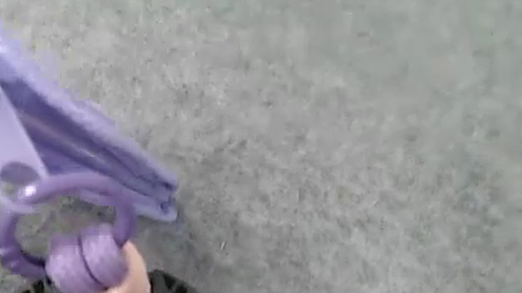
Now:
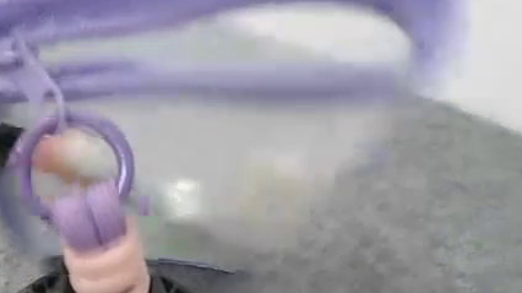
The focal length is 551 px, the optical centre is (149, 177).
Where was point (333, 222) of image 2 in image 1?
[434, 155]
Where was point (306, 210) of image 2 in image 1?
[401, 141]
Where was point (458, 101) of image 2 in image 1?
out of view
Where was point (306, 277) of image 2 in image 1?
[402, 223]
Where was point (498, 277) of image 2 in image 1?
out of view
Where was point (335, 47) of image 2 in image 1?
out of view
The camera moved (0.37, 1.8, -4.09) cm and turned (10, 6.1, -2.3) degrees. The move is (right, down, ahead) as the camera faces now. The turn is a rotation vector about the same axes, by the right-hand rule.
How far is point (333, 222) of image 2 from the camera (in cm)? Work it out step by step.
Match in image 1: (434, 155)
Lens distortion: small
Without the rotation = (434, 155) rotated by (-10, -6.1, 2.3) degrees = (364, 260)
Disparity in y = 260 - 222 = 38 px
Pixels from centre = 260 - 177 = 83 px
Depth = (focal length * move down - pixels from centre * move ahead) / disparity = (551 * 1.8 - 83 * (-4.09)) / 38 = (991.8 - (-339.47)) / 38 = 1331.27 / 38 = 35.0 cm
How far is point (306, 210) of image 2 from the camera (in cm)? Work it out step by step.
Match in image 1: (401, 141)
Lens distortion: small
Without the rotation = (401, 141) rotated by (-10, -6.1, 2.3) degrees = (333, 246)
Disparity in y = 246 - 210 = 36 px
Pixels from centre = 246 - 177 = 69 px
Depth = (focal length * move down - pixels from centre * move ahead) / disparity = (551 * 1.8 - 69 * (-4.09)) / 36 = (991.8 - (-282.21)) / 36 = 1274.01 / 36 = 35.4 cm
